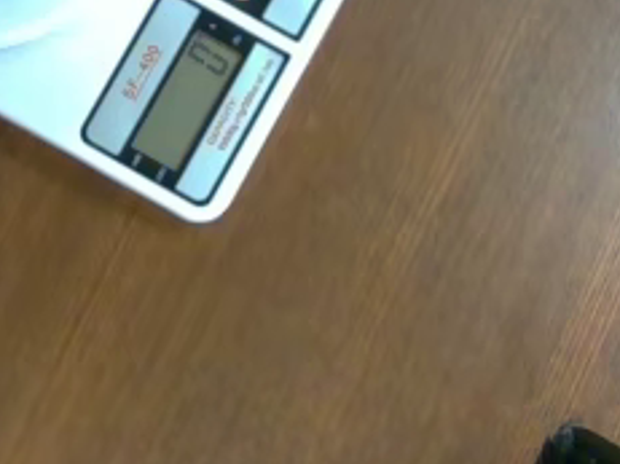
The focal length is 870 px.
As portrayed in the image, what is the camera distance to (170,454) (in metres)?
0.337

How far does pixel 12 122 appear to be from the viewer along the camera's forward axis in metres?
0.315

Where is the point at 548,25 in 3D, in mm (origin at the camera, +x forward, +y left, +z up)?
(363, -92, 82)

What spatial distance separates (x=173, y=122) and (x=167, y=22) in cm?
3.8

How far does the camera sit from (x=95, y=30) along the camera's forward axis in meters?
0.318

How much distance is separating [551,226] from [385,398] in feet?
0.301

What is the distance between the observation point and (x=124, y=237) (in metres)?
0.339

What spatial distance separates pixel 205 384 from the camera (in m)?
0.340

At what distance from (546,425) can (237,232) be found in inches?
5.32

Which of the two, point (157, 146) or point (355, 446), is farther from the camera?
point (355, 446)

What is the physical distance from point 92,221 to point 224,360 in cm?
7.4

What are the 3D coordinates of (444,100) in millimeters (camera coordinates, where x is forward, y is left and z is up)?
(356, -51, 52)

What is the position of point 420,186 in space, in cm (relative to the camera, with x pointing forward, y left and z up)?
(35.3, -4.1, 1.8)

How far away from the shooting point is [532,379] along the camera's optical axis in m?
0.355

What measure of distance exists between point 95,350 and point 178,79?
0.360ft

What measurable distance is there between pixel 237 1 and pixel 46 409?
0.174 metres

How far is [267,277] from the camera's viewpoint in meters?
0.344

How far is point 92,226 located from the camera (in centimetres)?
33.7

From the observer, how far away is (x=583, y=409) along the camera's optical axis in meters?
0.356
